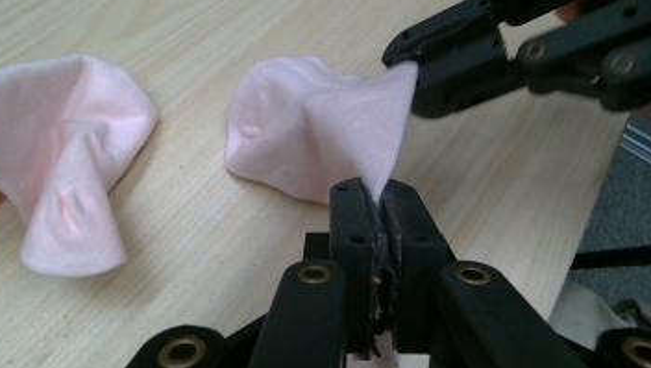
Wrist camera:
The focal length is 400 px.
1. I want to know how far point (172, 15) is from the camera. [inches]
8.7 in
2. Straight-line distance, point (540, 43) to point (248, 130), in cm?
11.5 cm
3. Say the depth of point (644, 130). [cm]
103.6 cm
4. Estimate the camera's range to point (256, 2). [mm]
232 mm
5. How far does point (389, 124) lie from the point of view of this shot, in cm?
9.8 cm
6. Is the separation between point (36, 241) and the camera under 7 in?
yes
